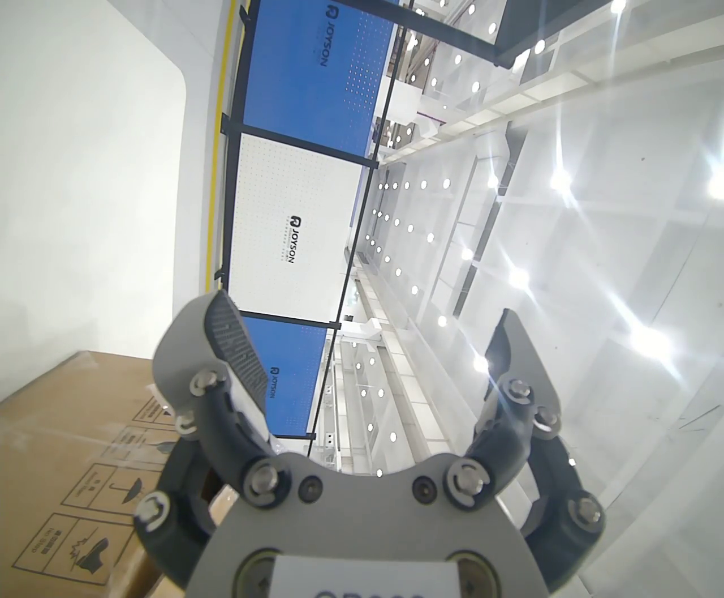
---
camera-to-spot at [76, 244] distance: 0.24 metres
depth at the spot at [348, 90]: 1.86 metres
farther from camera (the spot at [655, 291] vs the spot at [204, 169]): the spot at [655, 291]
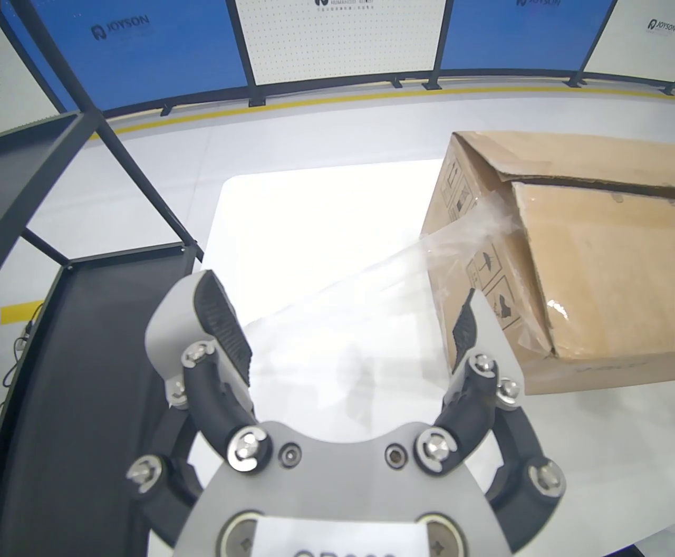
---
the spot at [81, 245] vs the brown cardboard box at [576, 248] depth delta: 0.94 metres
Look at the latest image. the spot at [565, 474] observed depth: 0.23 metres
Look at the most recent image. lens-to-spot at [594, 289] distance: 0.15 metres
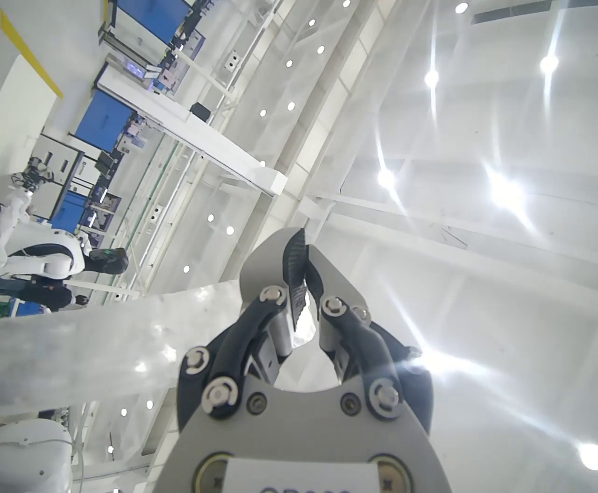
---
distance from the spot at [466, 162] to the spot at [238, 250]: 7.87 metres
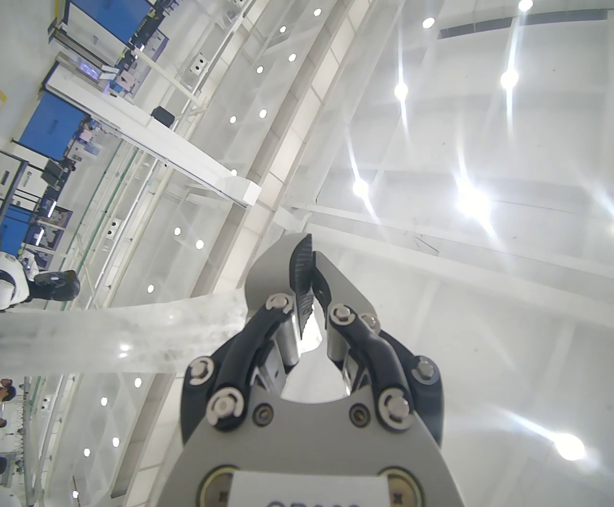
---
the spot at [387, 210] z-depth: 7.14 metres
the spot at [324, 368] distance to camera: 6.46 metres
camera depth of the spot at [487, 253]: 5.61 metres
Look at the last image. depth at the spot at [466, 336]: 5.53 metres
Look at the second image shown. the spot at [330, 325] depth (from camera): 0.32 metres
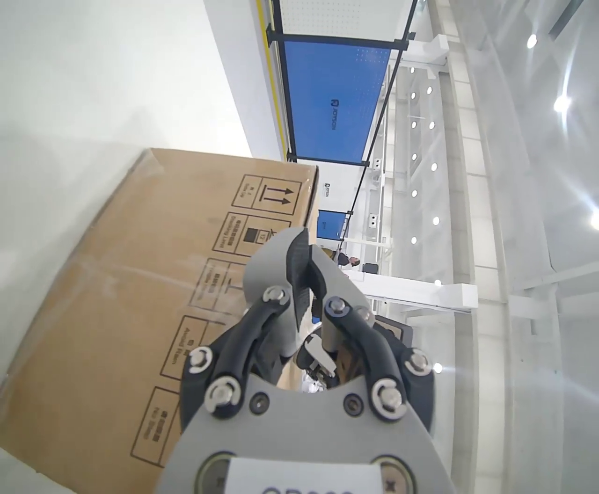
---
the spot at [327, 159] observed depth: 3.09 metres
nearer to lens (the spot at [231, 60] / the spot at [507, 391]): the spot at [231, 60]
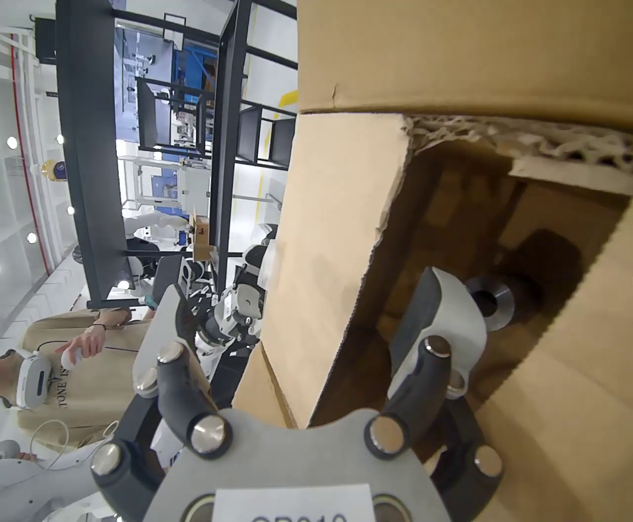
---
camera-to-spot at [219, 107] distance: 0.76 metres
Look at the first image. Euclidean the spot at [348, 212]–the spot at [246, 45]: 1.27 metres
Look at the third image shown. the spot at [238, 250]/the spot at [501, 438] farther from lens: the spot at [238, 250]
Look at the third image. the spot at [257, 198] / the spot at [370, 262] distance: 4.69 metres
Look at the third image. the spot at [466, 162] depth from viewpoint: 6.03 metres
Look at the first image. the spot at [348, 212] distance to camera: 2.26 metres
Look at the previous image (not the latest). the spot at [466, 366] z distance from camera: 6.46 metres
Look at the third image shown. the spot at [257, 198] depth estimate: 8.40 metres
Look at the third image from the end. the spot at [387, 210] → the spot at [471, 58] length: 5.41 metres
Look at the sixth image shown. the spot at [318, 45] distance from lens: 0.13 metres
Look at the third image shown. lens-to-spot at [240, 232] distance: 8.61 metres
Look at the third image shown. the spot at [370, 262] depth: 7.15 metres
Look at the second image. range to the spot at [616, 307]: 0.15 metres
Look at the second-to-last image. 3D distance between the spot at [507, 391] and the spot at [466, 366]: 1.15 metres
